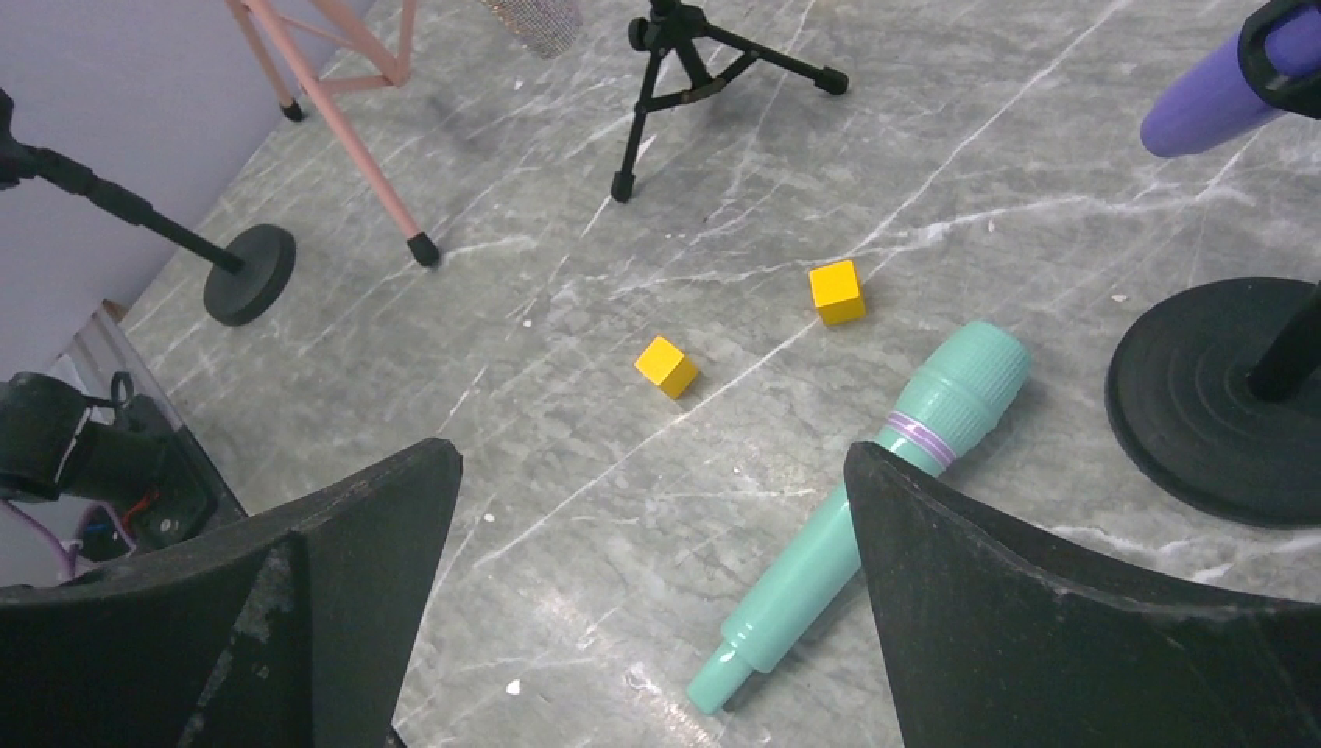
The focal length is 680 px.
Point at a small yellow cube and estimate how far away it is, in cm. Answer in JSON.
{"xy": [667, 366], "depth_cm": 40.6}
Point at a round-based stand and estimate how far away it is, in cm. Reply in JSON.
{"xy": [240, 295], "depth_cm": 64.7}
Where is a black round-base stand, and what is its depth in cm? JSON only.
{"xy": [1212, 388], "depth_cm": 29.7}
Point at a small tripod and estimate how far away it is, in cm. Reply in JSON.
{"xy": [653, 30], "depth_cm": 44.1}
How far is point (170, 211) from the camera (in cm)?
77.4
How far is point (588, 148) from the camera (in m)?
0.546
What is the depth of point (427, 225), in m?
0.593
